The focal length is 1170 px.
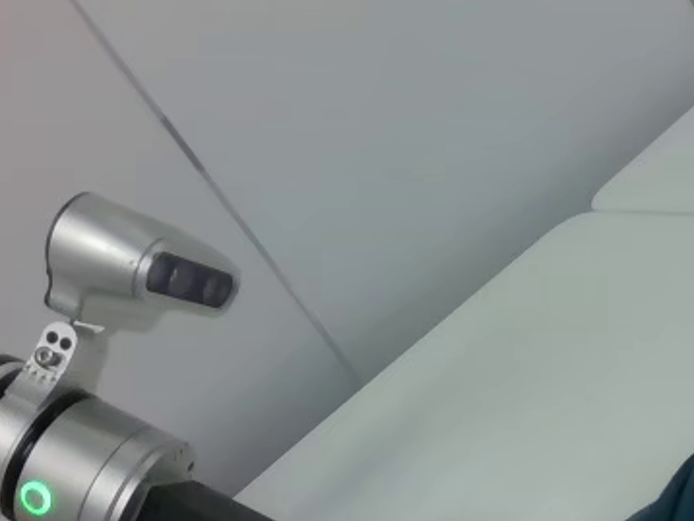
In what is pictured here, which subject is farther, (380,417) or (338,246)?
(338,246)

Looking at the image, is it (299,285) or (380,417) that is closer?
(380,417)

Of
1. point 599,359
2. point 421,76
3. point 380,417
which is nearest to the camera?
point 599,359

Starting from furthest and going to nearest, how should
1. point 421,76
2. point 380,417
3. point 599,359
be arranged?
point 421,76
point 380,417
point 599,359

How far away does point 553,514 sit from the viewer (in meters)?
0.547

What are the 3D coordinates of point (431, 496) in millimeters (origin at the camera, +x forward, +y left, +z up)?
(639, -46, -130)

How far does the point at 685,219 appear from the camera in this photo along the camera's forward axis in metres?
0.738

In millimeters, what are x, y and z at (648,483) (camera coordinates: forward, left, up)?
(520, -137, -101)

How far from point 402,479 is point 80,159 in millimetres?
322

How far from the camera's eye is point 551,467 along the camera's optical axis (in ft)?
1.918

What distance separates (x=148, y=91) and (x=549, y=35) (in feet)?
0.988

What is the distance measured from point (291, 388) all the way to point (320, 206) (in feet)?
0.457

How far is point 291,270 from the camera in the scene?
879 mm

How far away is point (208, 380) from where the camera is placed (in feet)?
2.856

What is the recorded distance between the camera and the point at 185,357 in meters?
0.863

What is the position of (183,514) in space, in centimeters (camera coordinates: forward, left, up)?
(45.6, 6.3, -9.8)

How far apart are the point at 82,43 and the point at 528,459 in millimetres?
421

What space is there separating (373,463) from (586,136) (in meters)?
0.345

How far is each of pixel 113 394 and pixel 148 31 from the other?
252 mm

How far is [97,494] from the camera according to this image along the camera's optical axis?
1.489 feet

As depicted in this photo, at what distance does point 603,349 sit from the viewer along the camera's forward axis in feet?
2.157

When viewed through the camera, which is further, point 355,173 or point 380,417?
point 355,173

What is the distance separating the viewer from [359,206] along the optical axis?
0.884 m
